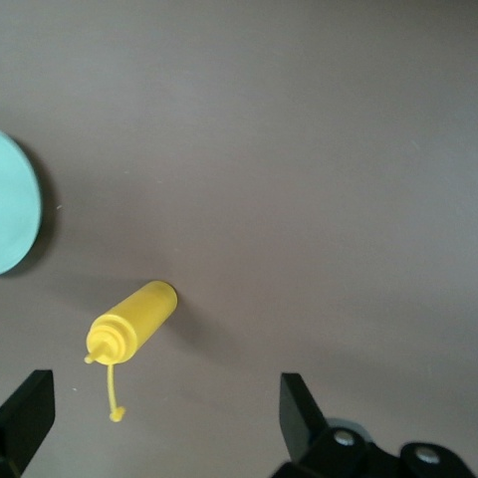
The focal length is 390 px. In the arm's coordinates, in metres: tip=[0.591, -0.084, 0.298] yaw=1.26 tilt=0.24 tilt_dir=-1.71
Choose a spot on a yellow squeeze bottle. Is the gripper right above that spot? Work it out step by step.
Yellow squeeze bottle: at (119, 333)
Spot straight below the gripper: (242, 253)
Offset right in the image: about -0.095 m
Offset up in the image: about -0.050 m
Image right, in the arm's axes = (cos(yaw), sin(yaw)) = (cos(1.26), sin(1.26)) = (0.306, 0.952)
Image up, in the arm's axes = (-sin(yaw), cos(yaw)) = (-0.952, 0.306)
Move = offset right * image right + offset up * image up = -0.095 * (0.306, 0.952) + (-0.050) * (-0.952, 0.306) = (0.019, -0.106) m
Target = tip + move = (0.591, -0.084) + (0.019, -0.106) = (0.610, -0.190) m
Distance to move = sqrt(0.019^2 + (-0.106)^2) = 0.108 m
Lined up (within 0.02 m)? 0.108 >= 0.02, so no
